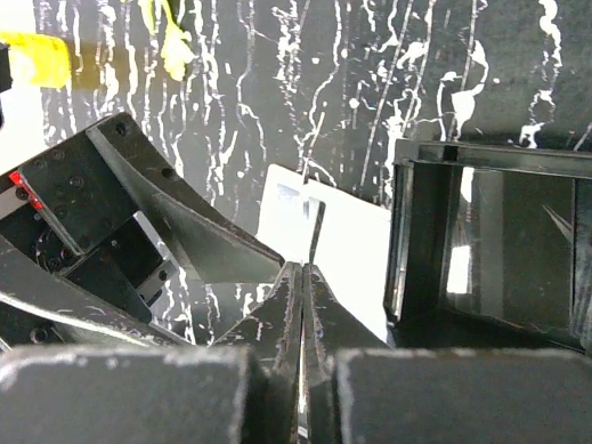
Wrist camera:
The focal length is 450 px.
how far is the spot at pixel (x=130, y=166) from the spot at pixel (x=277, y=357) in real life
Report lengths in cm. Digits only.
17

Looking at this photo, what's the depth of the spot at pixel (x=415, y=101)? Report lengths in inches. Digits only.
11

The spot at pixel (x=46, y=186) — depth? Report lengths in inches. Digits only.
8

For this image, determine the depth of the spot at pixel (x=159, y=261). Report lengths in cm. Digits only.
26

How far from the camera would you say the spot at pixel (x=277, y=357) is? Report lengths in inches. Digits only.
3

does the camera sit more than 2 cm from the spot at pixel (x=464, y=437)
Yes

